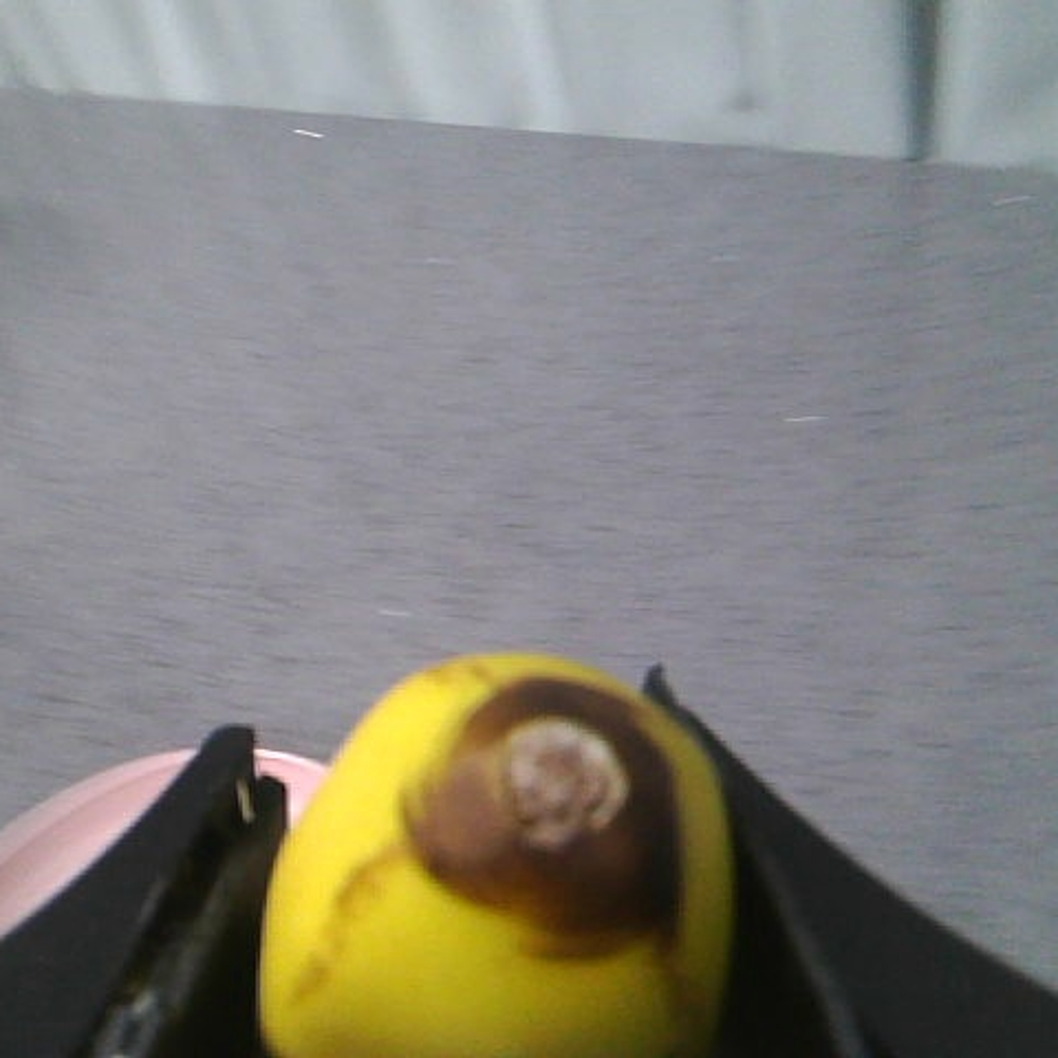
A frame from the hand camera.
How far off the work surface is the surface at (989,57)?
Its height is 6.1cm.

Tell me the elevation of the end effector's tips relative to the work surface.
The drop is 22.8cm.

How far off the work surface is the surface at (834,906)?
Its height is 25.2cm.

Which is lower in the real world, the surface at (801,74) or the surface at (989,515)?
It's the surface at (989,515).

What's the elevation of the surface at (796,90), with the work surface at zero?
It's 4.1cm up.

